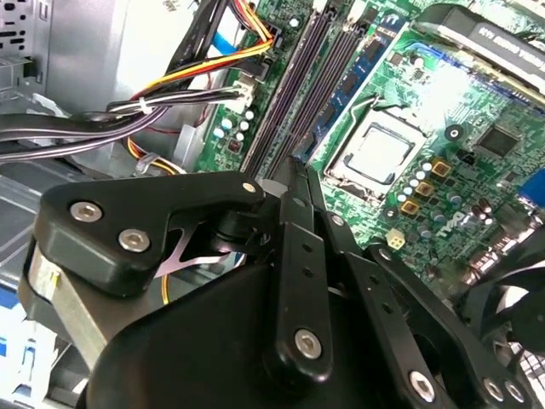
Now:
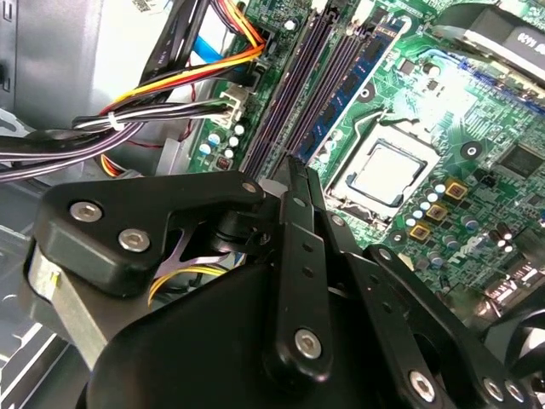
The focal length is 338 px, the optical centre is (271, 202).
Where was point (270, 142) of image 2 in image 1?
[276, 126]
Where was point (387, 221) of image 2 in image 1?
[380, 197]
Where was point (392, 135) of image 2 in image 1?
[384, 120]
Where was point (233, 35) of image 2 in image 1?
[244, 31]
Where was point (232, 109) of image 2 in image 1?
[243, 96]
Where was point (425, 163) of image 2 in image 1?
[413, 144]
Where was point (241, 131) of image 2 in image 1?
[251, 116]
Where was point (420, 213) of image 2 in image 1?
[410, 190]
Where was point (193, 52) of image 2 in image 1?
[212, 45]
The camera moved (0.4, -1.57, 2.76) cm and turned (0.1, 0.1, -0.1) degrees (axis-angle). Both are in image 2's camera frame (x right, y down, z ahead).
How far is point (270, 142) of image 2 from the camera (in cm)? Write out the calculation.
In image 1: (276, 126)
Lens distortion: small
With the camera's turn undone = (276, 126) rotated by (-0.1, -0.1, 0.1) degrees = (276, 127)
Shift in y = 127 - 142 = -15 px
Pixels from centre = 127 - 202 = -75 px
Depth = (focal length · move down - pixels from centre · move ahead) / shift = (338 · (-1.57) - (-75) · 2.76) / (-15) = (-530.66 - (-207)) / (-15) = -323.66 / (-15) = 21.6 cm
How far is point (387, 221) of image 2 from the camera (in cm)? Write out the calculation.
In image 1: (380, 197)
Lens distortion: small
With the camera's turn undone = (380, 197) rotated by (-0.1, -0.1, 0.1) degrees = (379, 198)
Shift in y = 198 - 221 = -23 px
Pixels from centre = 198 - 202 = -4 px
Depth = (focal length · move down - pixels from centre · move ahead) / shift = (338 · (-1.57) - (-4) · 2.76) / (-23) = (-530.66 - (-11.04)) / (-23) = -519.62 / (-23) = 22.6 cm
